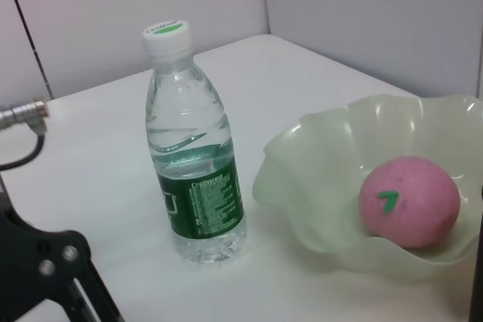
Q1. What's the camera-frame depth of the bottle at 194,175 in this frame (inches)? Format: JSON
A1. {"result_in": 14.9}

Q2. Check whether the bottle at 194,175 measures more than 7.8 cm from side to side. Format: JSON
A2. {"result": false}

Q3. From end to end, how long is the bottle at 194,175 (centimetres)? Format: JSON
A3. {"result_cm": 17.8}

